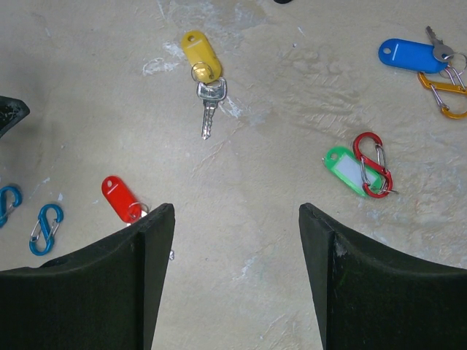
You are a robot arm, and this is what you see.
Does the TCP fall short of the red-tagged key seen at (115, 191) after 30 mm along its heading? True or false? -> true
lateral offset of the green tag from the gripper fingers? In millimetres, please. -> 82 mm to the right
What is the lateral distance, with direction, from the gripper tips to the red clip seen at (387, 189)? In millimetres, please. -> 115 mm to the right
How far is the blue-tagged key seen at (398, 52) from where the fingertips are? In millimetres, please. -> 179 mm
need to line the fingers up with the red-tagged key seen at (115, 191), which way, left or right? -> left
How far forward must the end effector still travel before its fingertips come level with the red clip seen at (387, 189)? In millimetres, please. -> 48 mm
